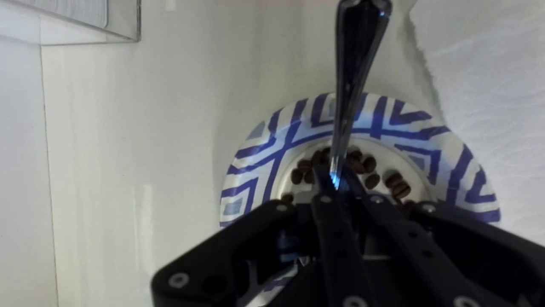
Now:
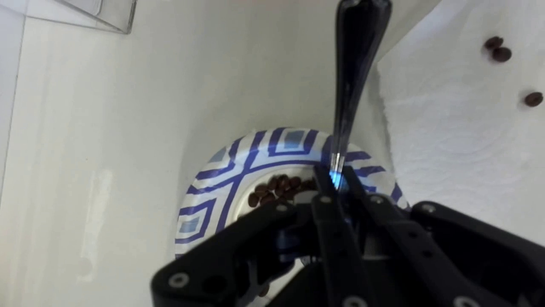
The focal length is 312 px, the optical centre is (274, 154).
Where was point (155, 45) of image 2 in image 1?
[167, 47]
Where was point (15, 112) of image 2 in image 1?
[50, 141]
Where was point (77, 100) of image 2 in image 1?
[103, 119]
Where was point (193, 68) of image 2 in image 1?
[209, 62]
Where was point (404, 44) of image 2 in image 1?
out of view
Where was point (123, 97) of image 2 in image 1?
[146, 106]
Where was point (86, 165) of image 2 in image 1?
[124, 181]
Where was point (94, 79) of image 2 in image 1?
[115, 94]
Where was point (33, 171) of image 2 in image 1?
[77, 195]
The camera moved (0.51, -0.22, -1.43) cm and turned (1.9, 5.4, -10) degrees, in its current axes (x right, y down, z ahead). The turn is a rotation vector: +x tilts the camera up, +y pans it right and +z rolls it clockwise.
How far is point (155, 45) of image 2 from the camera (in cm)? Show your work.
Match in image 1: (167, 47)
Lens distortion: small
Without the rotation = (167, 47) rotated by (-1.9, -5.4, 10) degrees = (155, 35)
Parallax in y = 35 - 45 = -10 px
Pixels from centre = 35 - 154 = -119 px
Depth = (focal length * move down - pixels from centre * move ahead) / parallax = (312 * (-0.22) - (-119) * (-1.43)) / (-10) = (-68.64 - 170.17) / (-10) = -238.81 / (-10) = 23.9 cm
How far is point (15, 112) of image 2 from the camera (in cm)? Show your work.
Match in image 1: (50, 141)
Lens distortion: small
Without the rotation = (50, 141) rotated by (-1.9, -5.4, 10) degrees = (8, 106)
Parallax in x = 8 - 15 = -7 px, too small to triangulate
Estimated depth ≈ 28.5 cm
